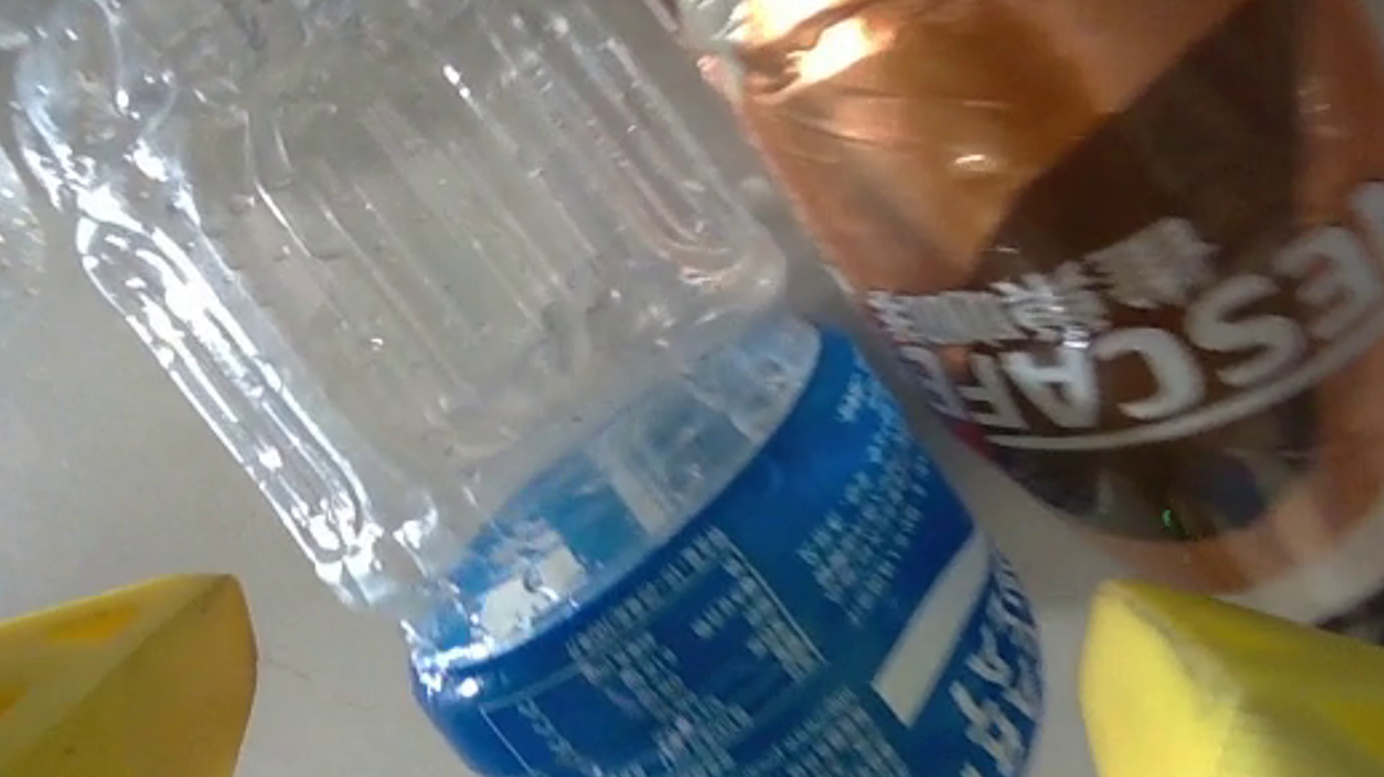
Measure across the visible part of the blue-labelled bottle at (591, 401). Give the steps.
Real span ≈ 5.8 cm
Edge pixels: (341, 592), (781, 258)
Span in pixels = √((781 − 341)² + (592 − 258)²) = 552 px
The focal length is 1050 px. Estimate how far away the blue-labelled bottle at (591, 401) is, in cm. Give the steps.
Depth = focal length × real span / span in pixels = 1050 × 5.8 / 552 = 11.0 cm
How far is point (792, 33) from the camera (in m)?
0.090
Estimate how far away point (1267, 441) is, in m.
0.093
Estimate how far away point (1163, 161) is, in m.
0.083
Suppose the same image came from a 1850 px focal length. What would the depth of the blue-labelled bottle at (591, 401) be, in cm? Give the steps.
Depth = focal length × real span / span in pixels = 1850 × 5.8 / 552 = 19.4 cm
